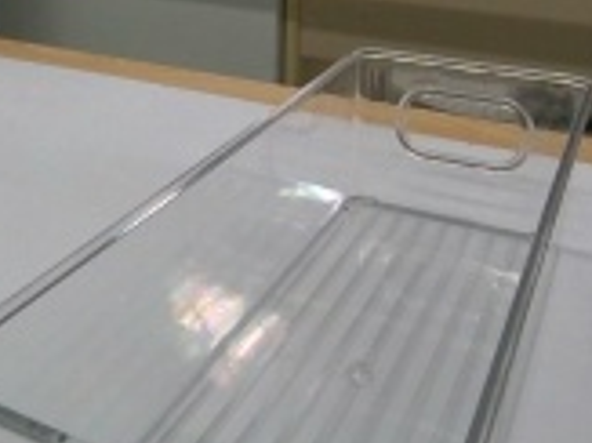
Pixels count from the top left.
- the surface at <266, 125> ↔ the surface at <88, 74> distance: 30.4cm
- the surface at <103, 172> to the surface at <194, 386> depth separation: 14.3cm
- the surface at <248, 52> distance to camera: 162.8cm
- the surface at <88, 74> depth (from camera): 53.4cm
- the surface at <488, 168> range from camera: 34.2cm
